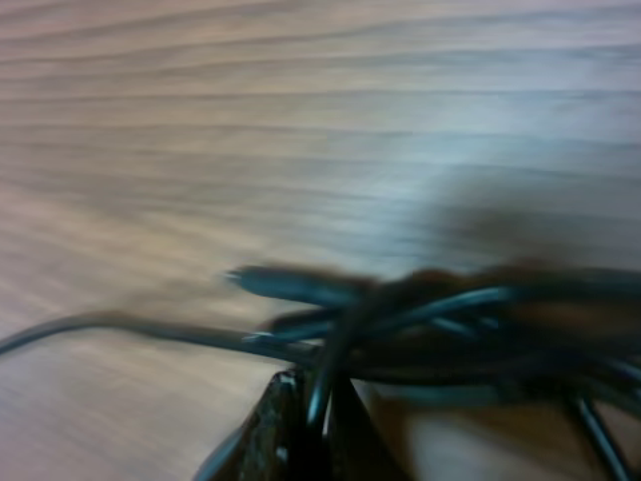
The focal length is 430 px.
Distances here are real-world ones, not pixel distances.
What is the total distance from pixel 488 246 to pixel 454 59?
1.78 inches

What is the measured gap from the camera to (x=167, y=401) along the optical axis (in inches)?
5.22

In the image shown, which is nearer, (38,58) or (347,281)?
(347,281)

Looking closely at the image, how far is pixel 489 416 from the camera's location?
10.1 cm

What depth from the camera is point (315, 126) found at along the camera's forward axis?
115 millimetres

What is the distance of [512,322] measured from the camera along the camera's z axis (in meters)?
0.099

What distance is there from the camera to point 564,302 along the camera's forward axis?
9.5 cm

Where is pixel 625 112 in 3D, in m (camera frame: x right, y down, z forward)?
(0.065, -0.027, 0.091)

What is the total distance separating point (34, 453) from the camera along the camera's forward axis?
153 millimetres

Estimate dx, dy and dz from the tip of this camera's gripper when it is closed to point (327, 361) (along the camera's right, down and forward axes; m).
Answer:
(0.001, -0.004, 0.013)

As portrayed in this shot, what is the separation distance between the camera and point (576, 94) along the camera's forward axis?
94 millimetres

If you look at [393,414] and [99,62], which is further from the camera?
[99,62]

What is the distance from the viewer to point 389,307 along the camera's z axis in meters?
0.108

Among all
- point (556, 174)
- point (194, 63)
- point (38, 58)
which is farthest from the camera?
point (38, 58)

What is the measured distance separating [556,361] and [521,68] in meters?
0.066

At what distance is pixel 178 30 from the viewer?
12.9 centimetres

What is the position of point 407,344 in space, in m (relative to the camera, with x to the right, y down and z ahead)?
(0.022, 0.025, 0.107)

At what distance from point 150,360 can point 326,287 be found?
0.207 ft

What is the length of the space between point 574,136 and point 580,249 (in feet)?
0.081

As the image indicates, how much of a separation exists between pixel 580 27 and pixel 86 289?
156 millimetres

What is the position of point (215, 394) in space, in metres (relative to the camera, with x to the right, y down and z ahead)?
(-0.031, 0.045, 0.127)

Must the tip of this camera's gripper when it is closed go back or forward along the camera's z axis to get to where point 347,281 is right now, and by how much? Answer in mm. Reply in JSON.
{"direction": "forward", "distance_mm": 17}

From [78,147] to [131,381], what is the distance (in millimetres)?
78

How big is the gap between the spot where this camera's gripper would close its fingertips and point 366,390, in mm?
20

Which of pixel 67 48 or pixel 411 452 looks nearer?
pixel 411 452

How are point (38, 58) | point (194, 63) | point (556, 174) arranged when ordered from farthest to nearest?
point (38, 58) > point (194, 63) > point (556, 174)

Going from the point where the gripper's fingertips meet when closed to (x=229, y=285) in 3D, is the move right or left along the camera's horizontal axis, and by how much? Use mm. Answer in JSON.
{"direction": "left", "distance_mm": 27}
